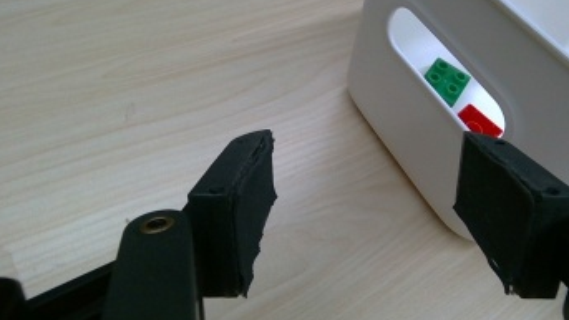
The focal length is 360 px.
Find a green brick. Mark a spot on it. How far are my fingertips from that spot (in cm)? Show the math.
Where the fingertips would meet: pixel (367, 164), depth ≈ 11.4 cm
Green brick: pixel (445, 78), depth ≈ 28.5 cm
Ahead = object depth − fingertip depth = 28.5 − 11.4 = 17.1 cm
Right of the fingertips ≈ 7.6 cm
Down from the fingertips ≈ -5.7 cm
Distance = √(ahead² + right² + down²) = √(17.1² + 7.6² + (-5.7)²) = 19.6 cm
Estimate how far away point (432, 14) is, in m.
0.17
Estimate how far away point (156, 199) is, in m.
0.22
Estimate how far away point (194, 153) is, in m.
0.24
